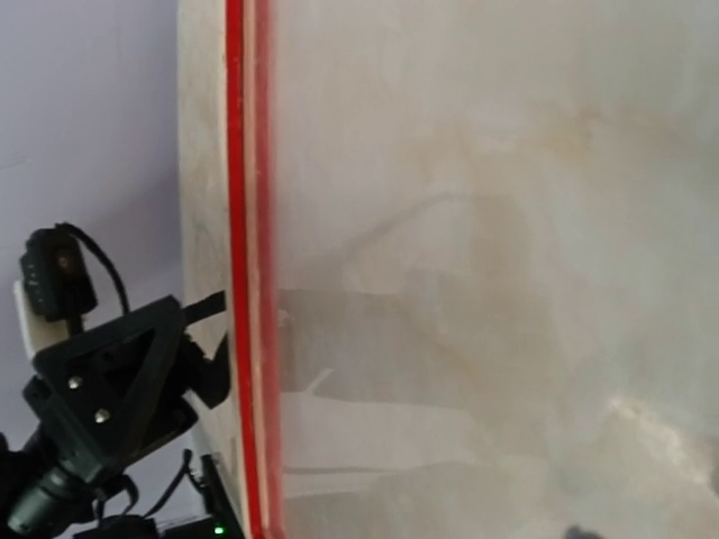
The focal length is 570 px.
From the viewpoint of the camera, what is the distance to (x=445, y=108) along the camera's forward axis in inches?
5.72

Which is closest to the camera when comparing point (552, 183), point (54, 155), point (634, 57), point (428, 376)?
point (634, 57)

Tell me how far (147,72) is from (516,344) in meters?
0.47

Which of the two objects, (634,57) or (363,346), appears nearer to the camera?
(634,57)

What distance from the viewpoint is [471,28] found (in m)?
0.13

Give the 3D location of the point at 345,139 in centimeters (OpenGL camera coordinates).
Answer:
(-0.3, 4.6, -19.9)

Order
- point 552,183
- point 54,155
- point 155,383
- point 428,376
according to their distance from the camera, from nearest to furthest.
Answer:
point 552,183 → point 428,376 → point 155,383 → point 54,155

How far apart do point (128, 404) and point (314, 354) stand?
0.297ft

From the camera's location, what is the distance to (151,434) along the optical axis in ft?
0.98

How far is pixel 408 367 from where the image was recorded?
184 millimetres

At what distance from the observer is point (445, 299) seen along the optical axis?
0.522 ft

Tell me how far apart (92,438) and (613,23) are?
0.26 meters

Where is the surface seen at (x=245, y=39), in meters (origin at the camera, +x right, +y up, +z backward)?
(-0.053, 0.113, -0.267)

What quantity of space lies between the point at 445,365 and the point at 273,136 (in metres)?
0.15

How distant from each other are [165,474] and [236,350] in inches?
19.59

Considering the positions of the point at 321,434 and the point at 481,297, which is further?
the point at 321,434

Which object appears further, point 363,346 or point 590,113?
point 363,346

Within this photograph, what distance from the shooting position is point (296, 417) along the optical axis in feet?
0.97

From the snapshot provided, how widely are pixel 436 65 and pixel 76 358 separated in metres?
0.21

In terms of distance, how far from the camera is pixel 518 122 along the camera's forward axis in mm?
123

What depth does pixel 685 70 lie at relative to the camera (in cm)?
8.4

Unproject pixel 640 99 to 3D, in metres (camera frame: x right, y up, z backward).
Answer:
(0.051, 0.030, -0.093)

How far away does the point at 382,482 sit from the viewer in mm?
213
